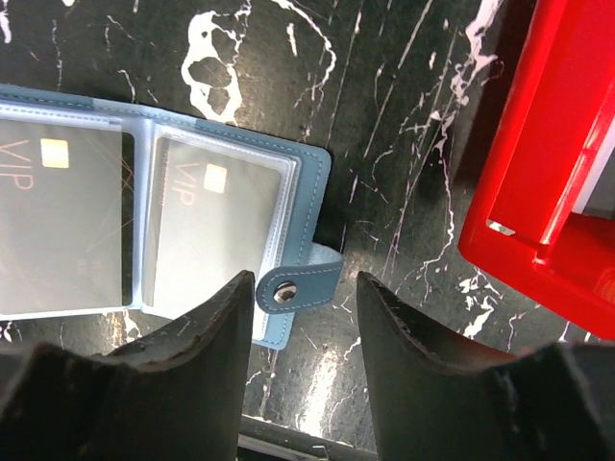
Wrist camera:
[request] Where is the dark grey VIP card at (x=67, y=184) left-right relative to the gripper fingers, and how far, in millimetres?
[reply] Left: 94 mm.
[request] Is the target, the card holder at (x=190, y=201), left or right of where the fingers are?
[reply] Left.
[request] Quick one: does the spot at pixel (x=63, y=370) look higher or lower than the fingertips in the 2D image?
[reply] Lower.
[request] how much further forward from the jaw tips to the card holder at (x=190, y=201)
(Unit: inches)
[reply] 1.3 in.
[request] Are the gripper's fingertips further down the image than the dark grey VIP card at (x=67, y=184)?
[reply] Yes.
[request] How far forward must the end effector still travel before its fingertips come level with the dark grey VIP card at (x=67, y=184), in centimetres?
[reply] 2.9 cm.
